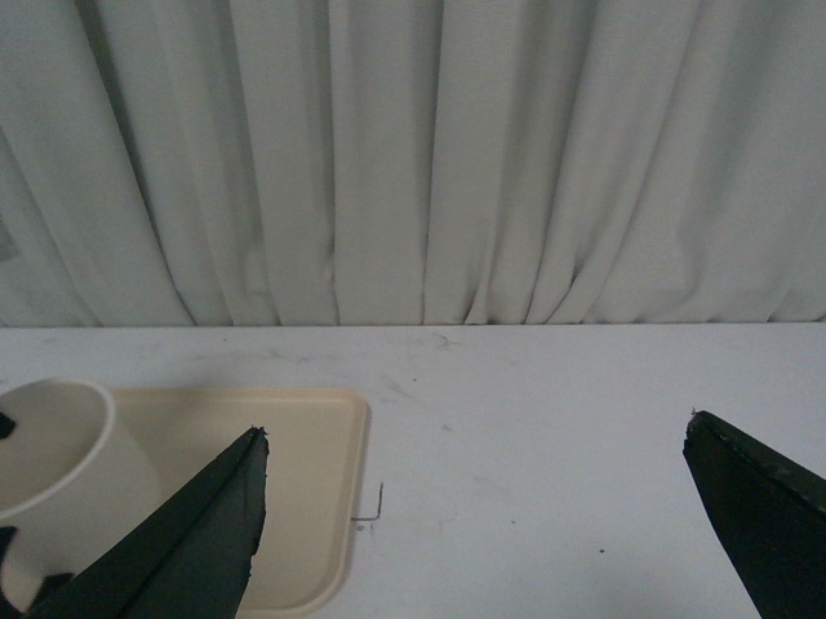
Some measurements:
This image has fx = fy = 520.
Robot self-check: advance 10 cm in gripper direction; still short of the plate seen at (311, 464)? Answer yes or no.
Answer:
yes
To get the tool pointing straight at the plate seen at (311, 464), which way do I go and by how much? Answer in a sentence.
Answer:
The planar move that aligns the end effector with the plate seen at (311, 464) is 9.6 cm to the left and 26.0 cm down.
